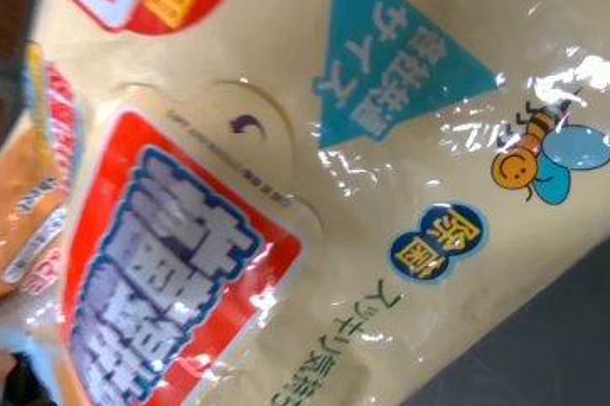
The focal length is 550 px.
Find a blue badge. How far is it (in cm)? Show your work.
Position in the image: (403, 71)
Opposite edges: (320, 136), (421, 14)
Apparent span = sqrt((421 - 320)^2 + (136 - 14)^2) = 158 px
Actual span ≈ 2.6 cm
Distance from the camera = focal length * actual span / apparent span = 550 * 2.6 / 158 = 9.1 cm
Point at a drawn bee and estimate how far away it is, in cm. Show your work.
Position in the image: (556, 147)
Opposite edges: (510, 189), (574, 125)
Apparent span = sqrt((574 - 510)^2 + (189 - 125)^2) = 91 px
Actual span ≈ 1.4 cm
Distance from the camera = focal length * actual span / apparent span = 550 * 1.4 / 91 = 8.5 cm
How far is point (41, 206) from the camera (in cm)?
14.5
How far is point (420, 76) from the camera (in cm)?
9.0
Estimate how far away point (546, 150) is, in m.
0.091
